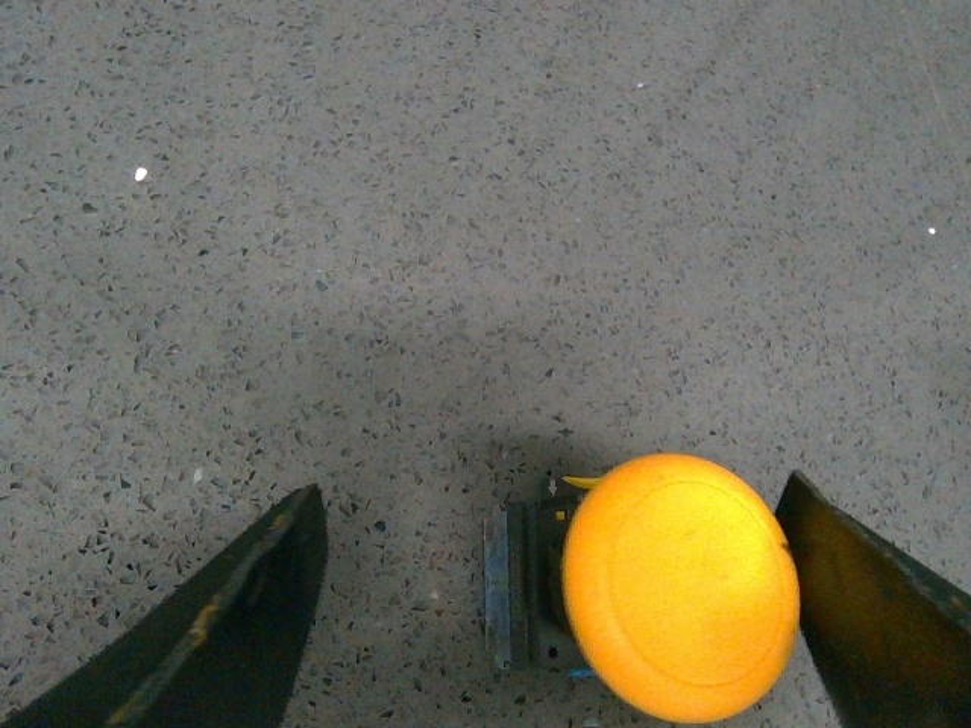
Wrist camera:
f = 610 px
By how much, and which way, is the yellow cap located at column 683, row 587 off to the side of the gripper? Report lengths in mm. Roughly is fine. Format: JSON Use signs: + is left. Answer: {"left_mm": -17}
